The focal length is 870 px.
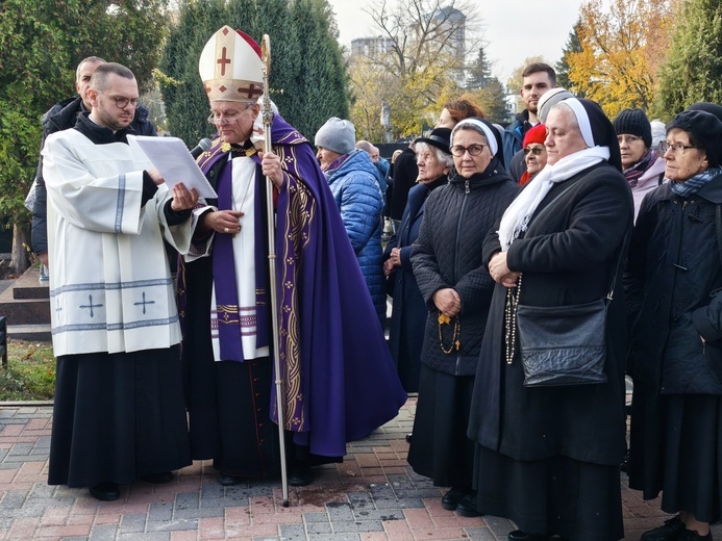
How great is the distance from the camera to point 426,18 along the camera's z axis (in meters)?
39.5

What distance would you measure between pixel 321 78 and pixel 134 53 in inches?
150

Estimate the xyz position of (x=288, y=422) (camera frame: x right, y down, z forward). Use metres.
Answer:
(-0.38, 0.78, 4.45)

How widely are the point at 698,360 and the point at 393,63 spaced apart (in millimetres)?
36413

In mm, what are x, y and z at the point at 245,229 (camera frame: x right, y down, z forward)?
(-601, -214, 4504)

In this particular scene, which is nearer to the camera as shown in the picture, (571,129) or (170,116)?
(571,129)

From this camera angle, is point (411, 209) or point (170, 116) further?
point (170, 116)

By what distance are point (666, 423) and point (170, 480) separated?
258cm

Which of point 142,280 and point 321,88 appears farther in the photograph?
point 321,88

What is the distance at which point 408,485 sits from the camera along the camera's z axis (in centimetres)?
466

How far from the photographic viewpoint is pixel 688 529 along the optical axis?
12.8 feet

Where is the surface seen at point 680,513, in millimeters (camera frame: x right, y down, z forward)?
(1461, 1111, 3955)

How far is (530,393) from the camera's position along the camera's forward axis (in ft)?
12.0

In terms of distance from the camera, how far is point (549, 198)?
373 cm

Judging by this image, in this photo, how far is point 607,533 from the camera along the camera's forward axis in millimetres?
3635

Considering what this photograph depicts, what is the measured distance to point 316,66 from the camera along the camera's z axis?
48.3 feet

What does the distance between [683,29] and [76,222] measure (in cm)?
1453

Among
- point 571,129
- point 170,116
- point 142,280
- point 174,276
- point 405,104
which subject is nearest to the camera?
point 571,129

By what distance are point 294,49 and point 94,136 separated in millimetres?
10701

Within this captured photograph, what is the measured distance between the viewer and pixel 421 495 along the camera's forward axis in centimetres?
453

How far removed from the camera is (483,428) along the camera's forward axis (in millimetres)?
3855

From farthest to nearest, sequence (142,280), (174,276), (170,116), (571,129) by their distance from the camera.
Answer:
(170,116) → (174,276) → (142,280) → (571,129)

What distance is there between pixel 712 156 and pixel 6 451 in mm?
4141
